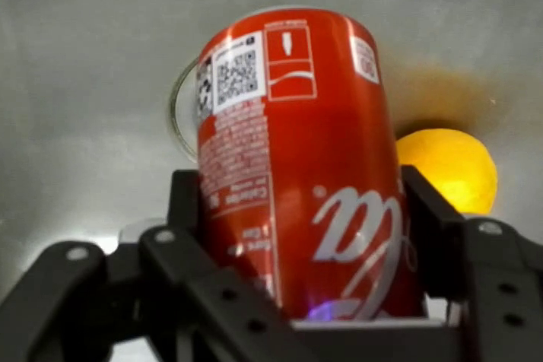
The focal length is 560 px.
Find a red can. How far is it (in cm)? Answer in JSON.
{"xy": [300, 121], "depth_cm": 13.6}
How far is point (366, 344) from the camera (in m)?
0.092
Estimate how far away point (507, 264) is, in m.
0.106
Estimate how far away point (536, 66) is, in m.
0.271
